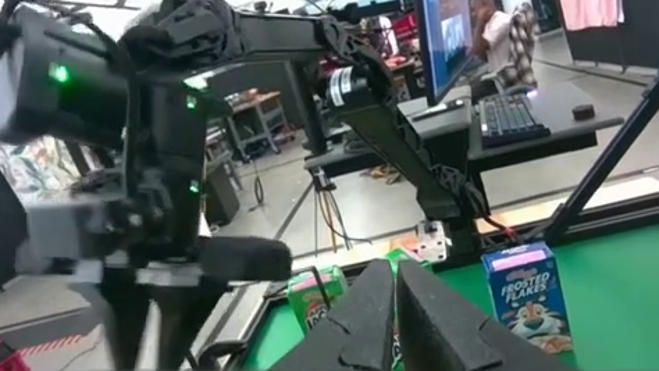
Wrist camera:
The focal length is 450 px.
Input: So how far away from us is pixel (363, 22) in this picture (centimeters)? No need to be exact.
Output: Approximately 128 centimeters.
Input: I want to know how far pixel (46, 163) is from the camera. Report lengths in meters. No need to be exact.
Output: Approximately 5.61 meters.
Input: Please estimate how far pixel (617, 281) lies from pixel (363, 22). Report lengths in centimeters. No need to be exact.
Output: Approximately 96 centimeters.
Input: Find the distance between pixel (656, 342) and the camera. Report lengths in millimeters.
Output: Approximately 447 millimeters.
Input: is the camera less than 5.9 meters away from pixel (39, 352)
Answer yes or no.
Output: Yes.
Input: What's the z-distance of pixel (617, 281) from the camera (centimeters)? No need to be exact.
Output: Approximately 56 centimeters.
